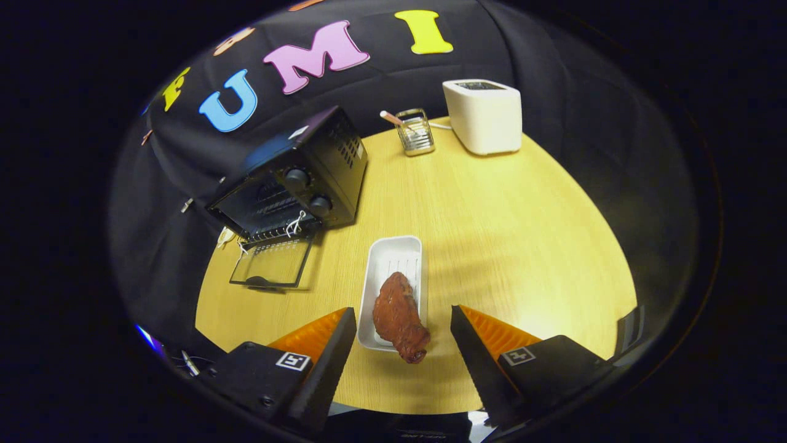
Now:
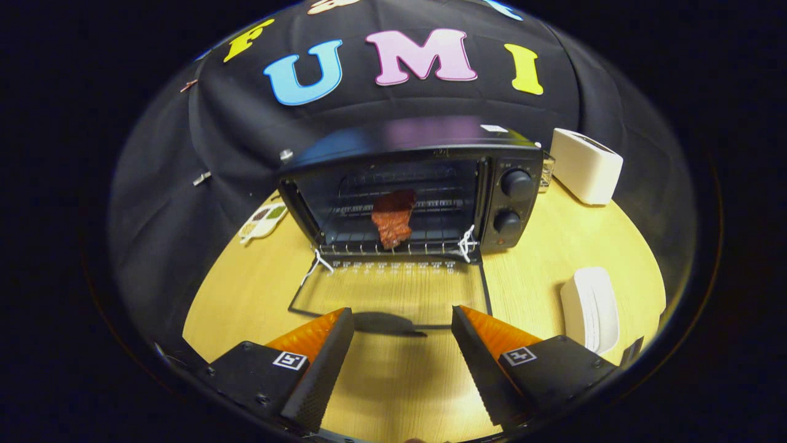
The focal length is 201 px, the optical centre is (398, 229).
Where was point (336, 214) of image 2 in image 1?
[260, 214]
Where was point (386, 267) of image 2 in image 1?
[279, 245]
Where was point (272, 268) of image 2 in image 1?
[234, 258]
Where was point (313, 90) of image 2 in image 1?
[240, 115]
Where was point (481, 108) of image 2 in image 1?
[382, 84]
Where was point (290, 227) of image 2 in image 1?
hidden
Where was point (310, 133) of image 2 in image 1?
[252, 148]
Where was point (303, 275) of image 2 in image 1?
[246, 259]
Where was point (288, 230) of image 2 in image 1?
hidden
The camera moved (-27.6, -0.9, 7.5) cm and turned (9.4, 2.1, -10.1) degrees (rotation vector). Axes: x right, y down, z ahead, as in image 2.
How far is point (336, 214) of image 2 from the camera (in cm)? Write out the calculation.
In image 1: (260, 214)
Lens distortion: too large to triangulate
Depth: about 36.1 cm
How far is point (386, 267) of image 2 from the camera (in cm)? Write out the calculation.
In image 1: (279, 245)
Lens distortion: too large to triangulate
Depth: about 31.4 cm
